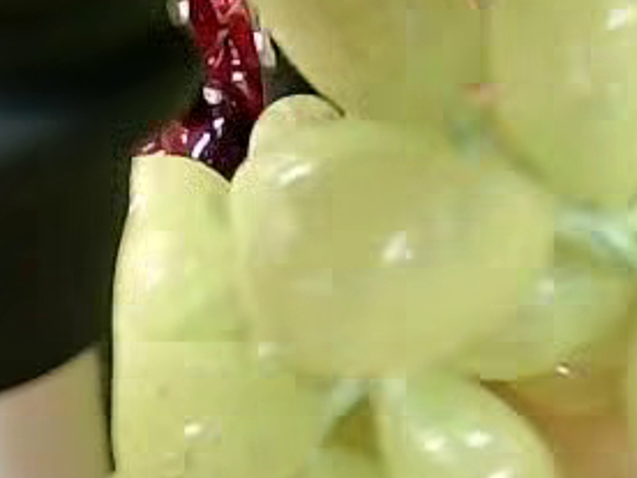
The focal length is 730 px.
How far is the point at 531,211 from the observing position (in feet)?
0.248

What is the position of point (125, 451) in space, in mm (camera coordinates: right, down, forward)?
(-22, 24, 82)

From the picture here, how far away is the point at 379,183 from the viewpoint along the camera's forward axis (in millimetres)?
74

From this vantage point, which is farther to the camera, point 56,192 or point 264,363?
point 264,363

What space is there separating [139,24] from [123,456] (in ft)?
0.166

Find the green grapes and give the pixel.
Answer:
[518,257]

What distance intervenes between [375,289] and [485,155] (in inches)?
0.77

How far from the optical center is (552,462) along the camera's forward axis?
0.089 meters

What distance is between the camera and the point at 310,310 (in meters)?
0.076

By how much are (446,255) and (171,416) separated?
37 millimetres

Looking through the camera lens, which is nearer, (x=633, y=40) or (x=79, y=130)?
(x=79, y=130)

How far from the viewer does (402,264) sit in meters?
0.073

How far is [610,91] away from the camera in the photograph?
74 millimetres

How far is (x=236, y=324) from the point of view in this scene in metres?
0.090

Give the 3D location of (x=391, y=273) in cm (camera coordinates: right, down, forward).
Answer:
(0.7, 0.4, 7.3)

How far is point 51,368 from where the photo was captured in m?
0.059
